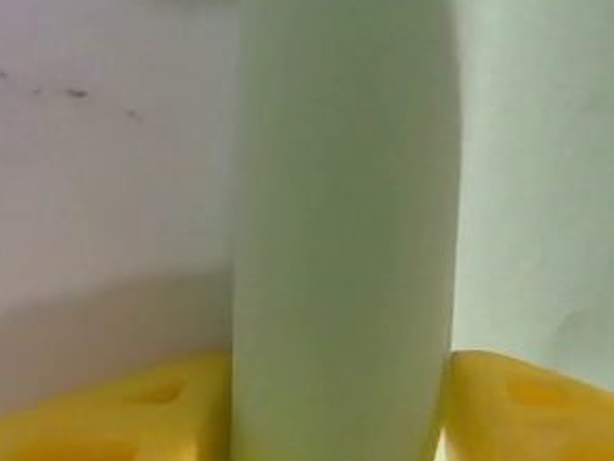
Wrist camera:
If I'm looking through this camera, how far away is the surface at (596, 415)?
about 7.5 centimeters
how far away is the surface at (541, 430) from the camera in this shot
about 7.2 centimeters
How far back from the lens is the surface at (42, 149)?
about 7.9 centimeters
